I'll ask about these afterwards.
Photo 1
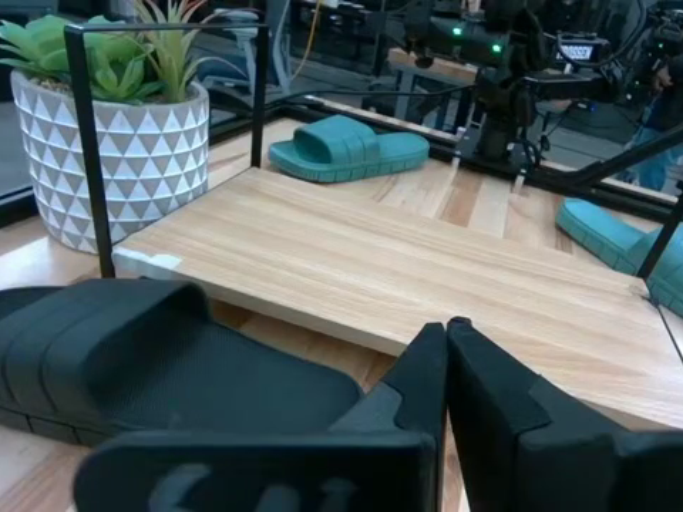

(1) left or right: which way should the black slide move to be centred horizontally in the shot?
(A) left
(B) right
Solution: B
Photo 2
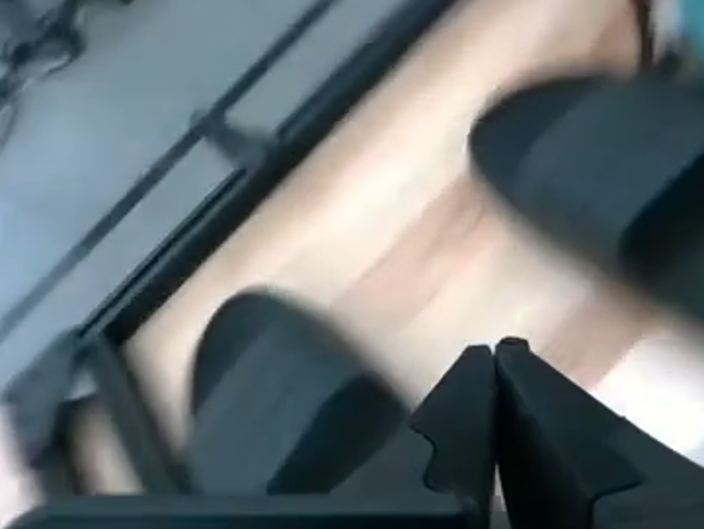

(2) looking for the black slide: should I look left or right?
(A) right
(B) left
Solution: A
